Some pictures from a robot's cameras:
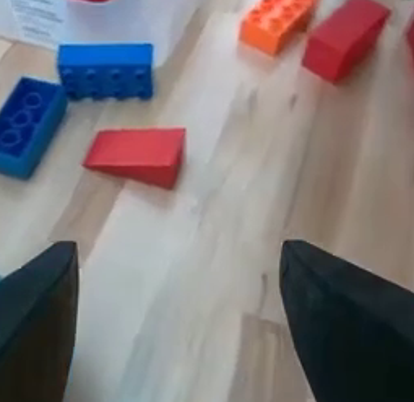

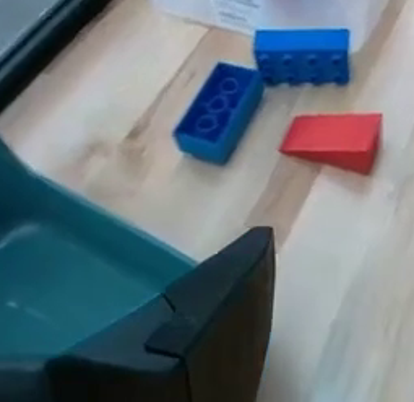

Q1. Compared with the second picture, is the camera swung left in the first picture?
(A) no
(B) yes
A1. A

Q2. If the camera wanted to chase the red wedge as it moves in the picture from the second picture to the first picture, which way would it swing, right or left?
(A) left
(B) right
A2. A

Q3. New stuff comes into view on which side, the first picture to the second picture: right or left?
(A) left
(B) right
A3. A

